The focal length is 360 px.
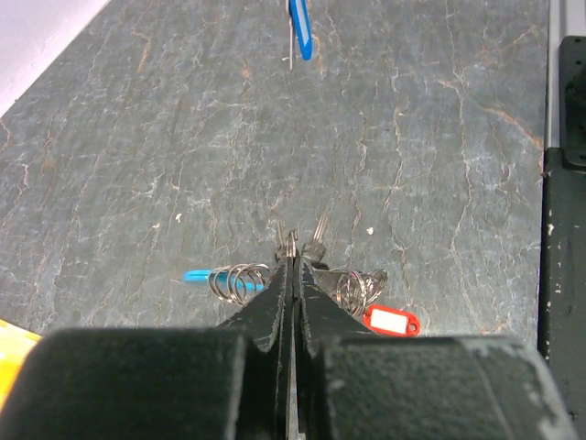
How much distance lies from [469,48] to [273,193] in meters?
0.32

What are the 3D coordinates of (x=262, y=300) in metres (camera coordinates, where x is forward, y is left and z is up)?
(0.099, 0.010, -0.022)

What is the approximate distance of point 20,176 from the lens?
1.468 feet

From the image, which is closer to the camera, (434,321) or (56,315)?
(434,321)

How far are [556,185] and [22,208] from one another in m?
0.58

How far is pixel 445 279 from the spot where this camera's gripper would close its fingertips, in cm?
21.4

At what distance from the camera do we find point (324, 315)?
0.291 ft

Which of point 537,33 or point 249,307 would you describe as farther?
point 537,33

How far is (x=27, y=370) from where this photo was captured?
0.103 feet

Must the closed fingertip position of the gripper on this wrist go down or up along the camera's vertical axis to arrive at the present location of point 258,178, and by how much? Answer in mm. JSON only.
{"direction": "up", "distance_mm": 66}

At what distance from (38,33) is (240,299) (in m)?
0.58

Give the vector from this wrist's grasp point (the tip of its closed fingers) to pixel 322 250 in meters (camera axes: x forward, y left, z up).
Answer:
(0.192, -0.025, -0.009)

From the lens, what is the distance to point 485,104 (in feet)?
1.33

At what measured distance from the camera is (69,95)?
51.6cm

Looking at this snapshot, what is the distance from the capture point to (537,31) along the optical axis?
1.487 ft

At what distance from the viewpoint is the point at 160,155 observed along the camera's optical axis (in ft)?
1.42

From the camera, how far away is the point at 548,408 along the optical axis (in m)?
0.03

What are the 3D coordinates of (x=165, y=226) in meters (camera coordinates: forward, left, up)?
(0.381, 0.141, -0.006)

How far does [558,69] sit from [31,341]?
0.63 m

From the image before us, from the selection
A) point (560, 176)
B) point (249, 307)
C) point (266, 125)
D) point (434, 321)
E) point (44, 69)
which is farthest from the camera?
point (44, 69)

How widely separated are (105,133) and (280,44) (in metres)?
0.27

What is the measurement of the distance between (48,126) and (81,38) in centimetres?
19.8

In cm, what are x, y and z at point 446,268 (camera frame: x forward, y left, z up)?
(32.0, -13.2, -4.2)

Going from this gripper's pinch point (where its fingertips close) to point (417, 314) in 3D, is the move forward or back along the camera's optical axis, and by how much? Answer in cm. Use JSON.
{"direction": "forward", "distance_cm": 15.4}

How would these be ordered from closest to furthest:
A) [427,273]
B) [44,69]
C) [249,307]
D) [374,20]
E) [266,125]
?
1. [249,307]
2. [427,273]
3. [266,125]
4. [374,20]
5. [44,69]

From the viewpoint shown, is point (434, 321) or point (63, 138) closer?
point (434, 321)

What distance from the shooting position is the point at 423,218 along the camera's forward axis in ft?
1.14
